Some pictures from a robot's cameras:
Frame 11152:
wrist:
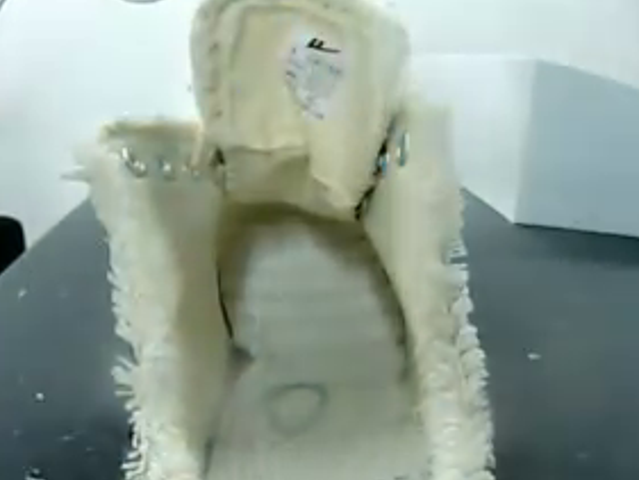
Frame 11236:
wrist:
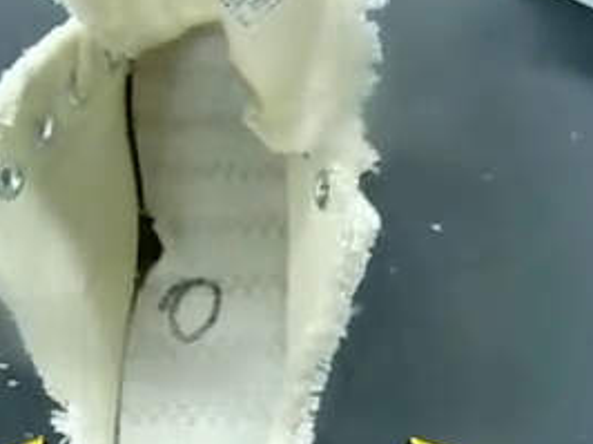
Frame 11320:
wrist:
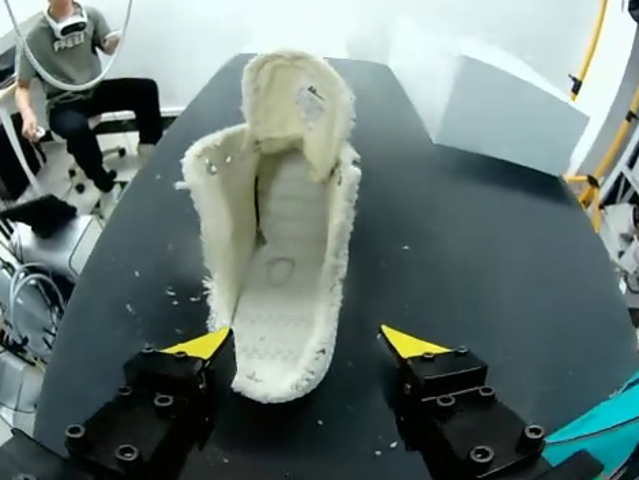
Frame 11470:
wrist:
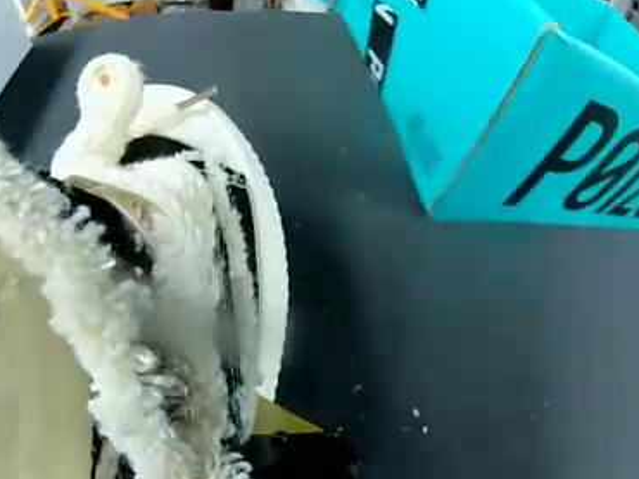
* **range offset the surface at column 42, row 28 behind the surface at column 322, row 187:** 1087 mm.
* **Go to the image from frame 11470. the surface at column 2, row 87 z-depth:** 257 mm.
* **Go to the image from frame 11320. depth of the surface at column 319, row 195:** 267 mm.
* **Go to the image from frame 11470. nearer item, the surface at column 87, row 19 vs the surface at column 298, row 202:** The surface at column 298, row 202.
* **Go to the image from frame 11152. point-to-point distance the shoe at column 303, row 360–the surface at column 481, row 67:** 384 mm.
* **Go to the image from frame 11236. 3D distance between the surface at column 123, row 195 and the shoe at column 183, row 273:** 38 mm.
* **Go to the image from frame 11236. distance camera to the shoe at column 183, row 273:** 176 mm.
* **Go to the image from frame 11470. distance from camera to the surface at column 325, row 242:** 220 mm.
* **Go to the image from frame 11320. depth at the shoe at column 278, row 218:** 242 mm.
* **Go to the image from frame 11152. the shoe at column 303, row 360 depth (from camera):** 160 mm.
